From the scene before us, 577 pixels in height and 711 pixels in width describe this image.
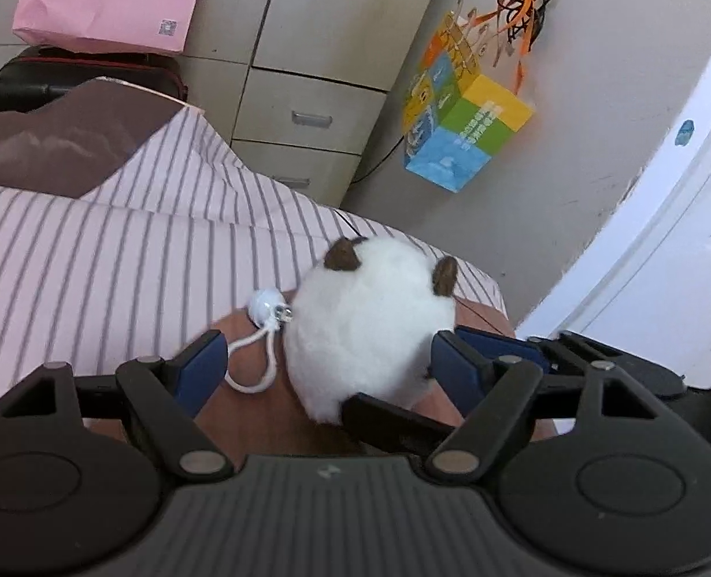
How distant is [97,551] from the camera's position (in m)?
0.04

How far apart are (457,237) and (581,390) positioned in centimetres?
67.1

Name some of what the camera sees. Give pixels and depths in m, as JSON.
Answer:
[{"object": "colourful bag", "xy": [466, 129], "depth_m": 0.574}, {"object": "striped sheet", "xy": [62, 274], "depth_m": 0.180}, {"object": "round white plush toy", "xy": [371, 326], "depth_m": 0.160}]

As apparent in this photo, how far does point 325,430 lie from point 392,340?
5.8 centimetres

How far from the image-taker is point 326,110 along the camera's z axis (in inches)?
37.75

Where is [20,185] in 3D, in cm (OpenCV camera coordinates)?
(-23.1, -6.5, 22.5)

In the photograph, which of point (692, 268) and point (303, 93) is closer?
point (692, 268)

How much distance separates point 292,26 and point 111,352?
2.684 feet

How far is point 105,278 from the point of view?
0.627ft

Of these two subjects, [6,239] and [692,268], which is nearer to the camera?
[6,239]

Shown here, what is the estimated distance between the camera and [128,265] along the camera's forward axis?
0.20 metres

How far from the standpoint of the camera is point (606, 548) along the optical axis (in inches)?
1.67

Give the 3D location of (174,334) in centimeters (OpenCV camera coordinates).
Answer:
(-8.5, 2.3, 19.0)

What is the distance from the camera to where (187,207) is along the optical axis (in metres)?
0.28

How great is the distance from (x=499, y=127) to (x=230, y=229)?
46.2cm

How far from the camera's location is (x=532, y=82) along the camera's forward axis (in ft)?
1.86

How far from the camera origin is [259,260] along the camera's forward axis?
24.4 cm

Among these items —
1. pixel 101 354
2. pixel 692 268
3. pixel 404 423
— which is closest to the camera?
pixel 404 423
